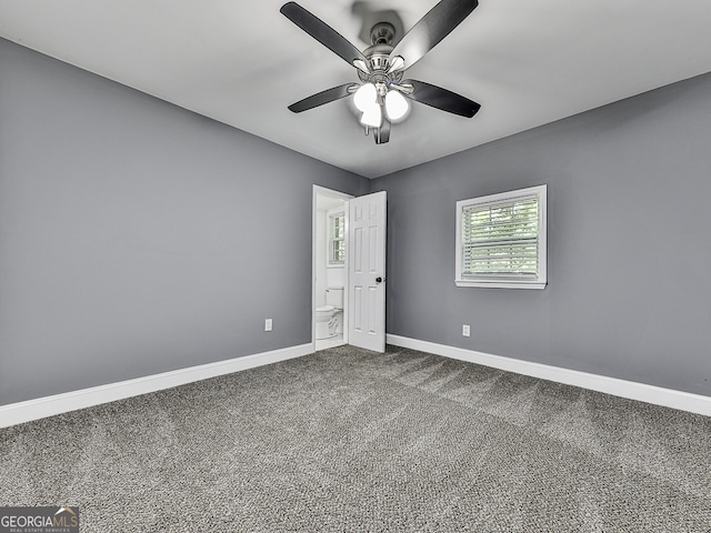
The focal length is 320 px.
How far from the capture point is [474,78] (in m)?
2.31

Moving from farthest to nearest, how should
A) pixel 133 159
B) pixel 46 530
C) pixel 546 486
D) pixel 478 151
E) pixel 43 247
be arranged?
pixel 478 151 > pixel 133 159 > pixel 43 247 > pixel 546 486 > pixel 46 530

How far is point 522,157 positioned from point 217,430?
139 inches

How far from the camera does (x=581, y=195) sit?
110 inches

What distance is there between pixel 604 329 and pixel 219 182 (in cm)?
368

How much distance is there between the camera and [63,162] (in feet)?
7.20

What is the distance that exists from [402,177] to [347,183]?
2.48 ft

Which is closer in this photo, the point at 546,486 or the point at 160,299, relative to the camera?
the point at 546,486

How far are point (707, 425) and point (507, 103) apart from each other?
268cm

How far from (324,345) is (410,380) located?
5.39ft

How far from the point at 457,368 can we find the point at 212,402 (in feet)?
7.54

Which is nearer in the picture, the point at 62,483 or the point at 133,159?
the point at 62,483

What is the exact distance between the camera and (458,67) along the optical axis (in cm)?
219

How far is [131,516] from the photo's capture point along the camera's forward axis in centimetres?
125

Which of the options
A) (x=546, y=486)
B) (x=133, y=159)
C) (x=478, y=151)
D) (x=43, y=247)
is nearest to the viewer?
(x=546, y=486)

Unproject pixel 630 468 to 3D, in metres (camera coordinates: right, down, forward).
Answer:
(1.40, 1.02, 1.61)

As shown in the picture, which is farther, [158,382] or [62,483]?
[158,382]

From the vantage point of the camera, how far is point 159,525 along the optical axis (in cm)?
121

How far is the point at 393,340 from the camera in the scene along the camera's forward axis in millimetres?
4246

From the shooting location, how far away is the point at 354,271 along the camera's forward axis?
427 centimetres

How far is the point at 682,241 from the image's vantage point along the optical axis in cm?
233

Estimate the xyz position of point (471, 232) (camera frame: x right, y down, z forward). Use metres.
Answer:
(1.29, -0.38, 3.52)

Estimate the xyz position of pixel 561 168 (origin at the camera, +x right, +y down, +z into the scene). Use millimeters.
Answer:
(1905, -909, 2922)
